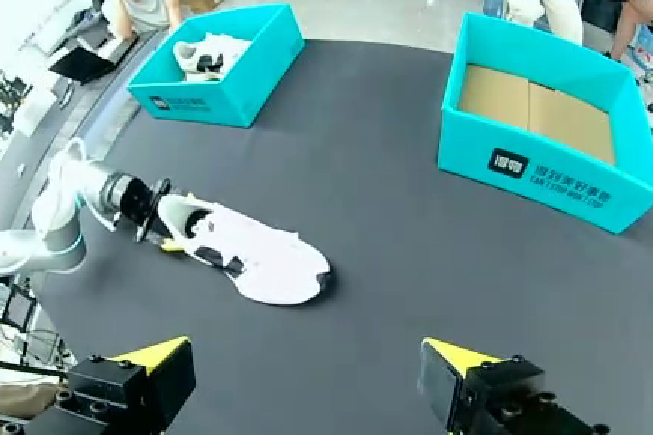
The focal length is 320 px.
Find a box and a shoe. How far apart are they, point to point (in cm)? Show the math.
Box: pixel (557, 133), depth ≈ 43.7 cm
Shoe: pixel (270, 264), depth ≈ 44.4 cm
Gap in the image plane ≈ 57.0 cm
Depth gap = 44.4 - 43.7 = 0.7 cm
Distance = sqrt(gap in the image plane^2 + depth gap^2) = sqrt(57.0^2 + 0.7^2) = 57.0 cm
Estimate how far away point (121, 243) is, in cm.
63.9
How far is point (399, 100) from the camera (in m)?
0.565
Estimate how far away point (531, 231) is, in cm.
40.3
